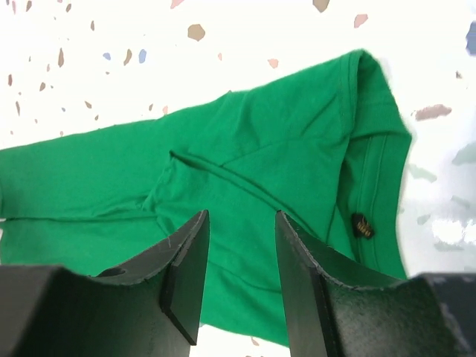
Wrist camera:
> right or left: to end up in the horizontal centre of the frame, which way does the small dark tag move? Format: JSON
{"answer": "left"}
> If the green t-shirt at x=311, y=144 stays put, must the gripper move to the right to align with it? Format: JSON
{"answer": true}
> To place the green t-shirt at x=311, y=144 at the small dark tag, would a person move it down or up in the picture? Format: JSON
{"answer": "down"}
